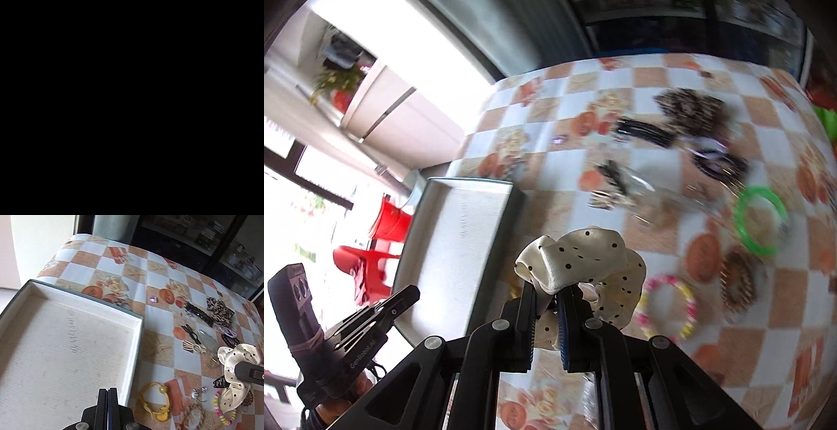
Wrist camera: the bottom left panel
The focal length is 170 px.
The tablecloth located at <160, 273> has a depth from the camera of 44.8cm.
The distance from the camera to pixel <31, 237> is 48.4cm.
The tablecloth located at <160, 273> and the white tray located at <42, 360> sit about 36.9cm from each other.
A string stretched from pixel <175, 243> to pixel <191, 285> would measure 52.4cm.
